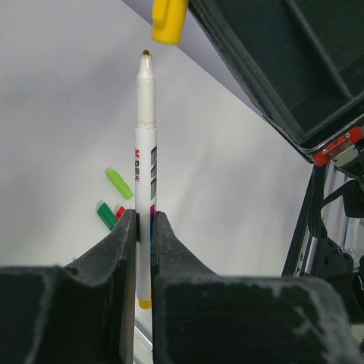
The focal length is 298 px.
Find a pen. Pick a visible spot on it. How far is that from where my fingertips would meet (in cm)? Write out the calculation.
Where the fingertips would meet: pixel (162, 221), depth ≈ 14.9 cm
Pen: pixel (145, 144), depth ≈ 12.7 cm
Forward = object depth - fingertip depth = 12.7 - 14.9 = -2.2 cm
Right of the fingertips ≈ -0.7 cm
Down from the fingertips ≈ -3.6 cm
Straight-line distance = √(forward² + right² + down²) = √((-2.2)² + (-0.7)² + (-3.6)²) = 4.3 cm
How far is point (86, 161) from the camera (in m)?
0.37
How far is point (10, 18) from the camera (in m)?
0.42
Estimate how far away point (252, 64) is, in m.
0.11
